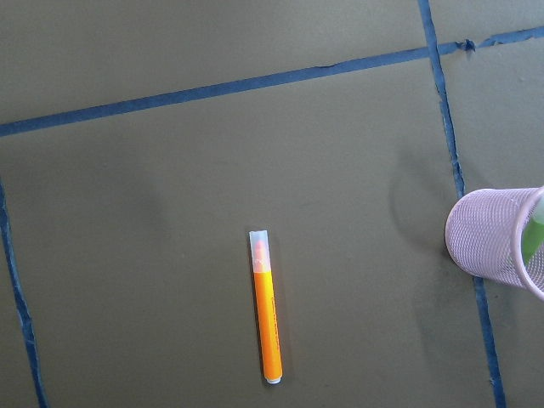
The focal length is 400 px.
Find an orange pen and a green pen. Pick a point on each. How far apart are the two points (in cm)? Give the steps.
Orange pen: pixel (270, 354), depth ≈ 34.3 cm
Green pen: pixel (529, 251), depth ≈ 31.6 cm
Gap across the image ≈ 22.8 cm
Depth gap = 34.3 - 31.6 = 2.7 cm
Total distance = sqrt(gap across the image^2 + depth gap^2) = sqrt(22.8^2 + 2.7^2) = 23.0 cm
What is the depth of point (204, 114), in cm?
34.8
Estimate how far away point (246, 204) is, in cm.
35.1
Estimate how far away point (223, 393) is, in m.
0.348
